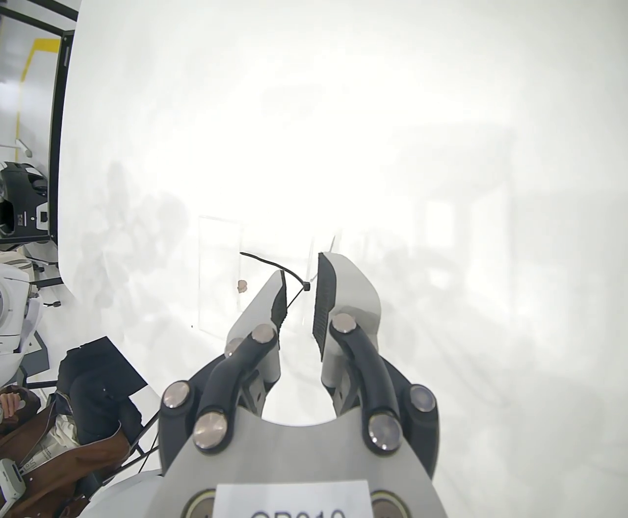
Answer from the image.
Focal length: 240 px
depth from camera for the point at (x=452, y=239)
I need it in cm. 13.6cm
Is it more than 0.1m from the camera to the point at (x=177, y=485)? no
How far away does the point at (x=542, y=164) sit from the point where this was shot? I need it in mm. 110mm
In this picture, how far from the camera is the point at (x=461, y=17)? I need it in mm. 113mm
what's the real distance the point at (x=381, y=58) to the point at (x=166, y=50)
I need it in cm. 22.0cm
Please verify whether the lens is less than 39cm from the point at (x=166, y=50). yes
